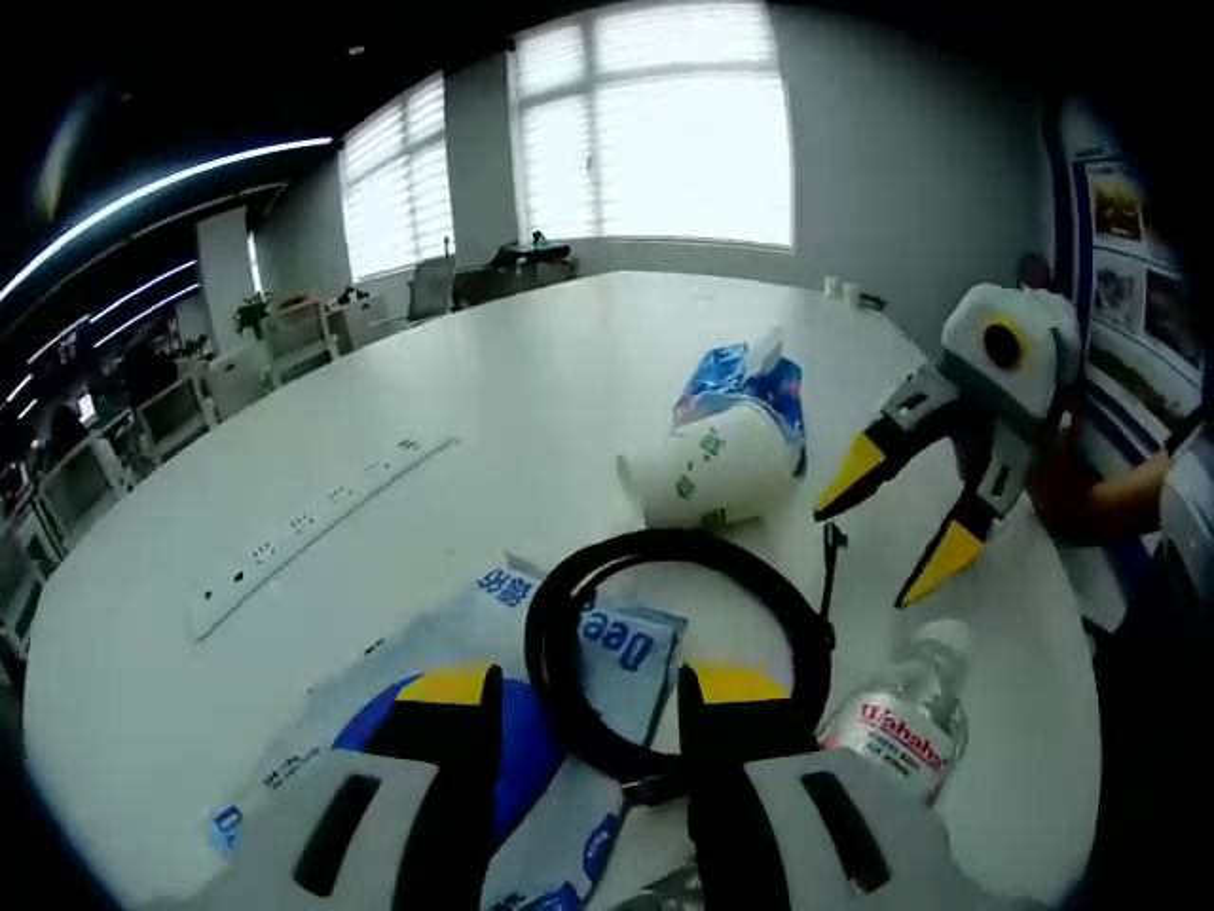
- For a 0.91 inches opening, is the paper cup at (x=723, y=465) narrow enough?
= nope
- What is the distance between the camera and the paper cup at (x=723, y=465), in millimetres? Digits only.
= 203
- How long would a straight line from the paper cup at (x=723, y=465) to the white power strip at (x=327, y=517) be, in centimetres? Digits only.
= 28.6
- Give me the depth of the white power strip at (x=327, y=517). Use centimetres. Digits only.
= 26.3
